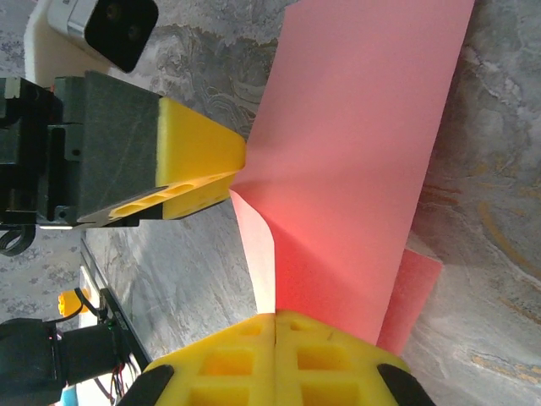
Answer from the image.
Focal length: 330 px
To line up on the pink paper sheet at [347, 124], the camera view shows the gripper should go up.
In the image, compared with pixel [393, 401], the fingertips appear higher.
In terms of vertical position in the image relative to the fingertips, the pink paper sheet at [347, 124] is further up.
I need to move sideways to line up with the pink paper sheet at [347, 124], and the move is 31 millimetres right.
